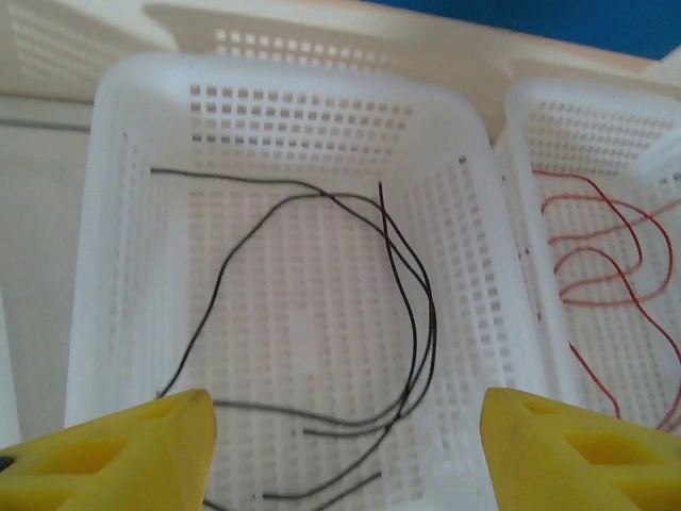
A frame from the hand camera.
| end effector lateral offset to the white basket seen at (615,137) (inches) | 10.7 to the right |
| sensor-to-white basket seen at (615,137) distance (inches) | 16.4 |
